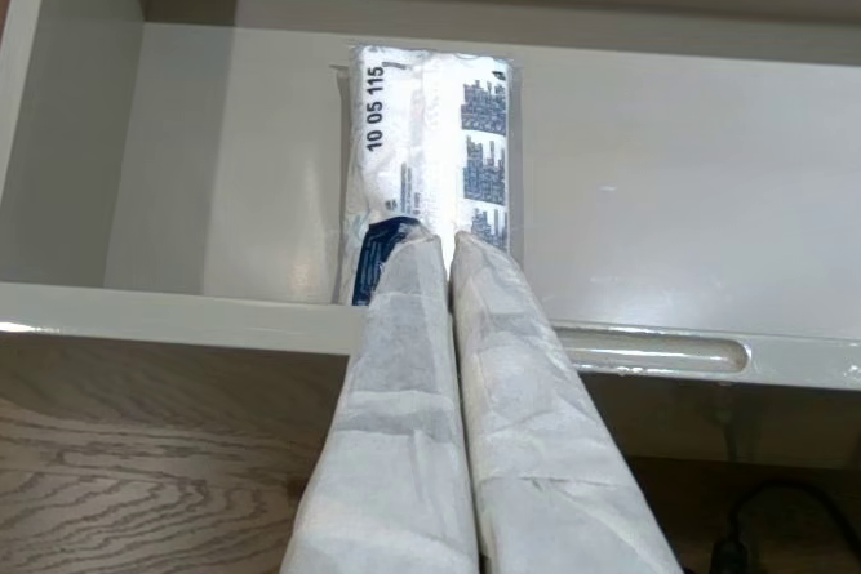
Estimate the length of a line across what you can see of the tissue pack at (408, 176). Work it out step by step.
Real size: about 9.7 cm
Opposite edges: (349, 173), (508, 182)
Size in pixels = sqrt((508 - 349)^2 + (182 - 173)^2) = 159 px
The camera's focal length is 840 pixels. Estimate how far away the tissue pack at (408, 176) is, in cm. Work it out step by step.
Distance from the camera = focal length * real size / size in pixels = 840 * 9.7 / 159 = 51.2 cm
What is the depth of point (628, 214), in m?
0.55
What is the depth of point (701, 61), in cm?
57.9
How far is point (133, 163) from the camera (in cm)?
54.9
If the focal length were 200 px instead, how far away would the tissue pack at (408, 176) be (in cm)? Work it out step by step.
Distance from the camera = focal length * real size / size in pixels = 200 * 9.7 / 159 = 12.2 cm
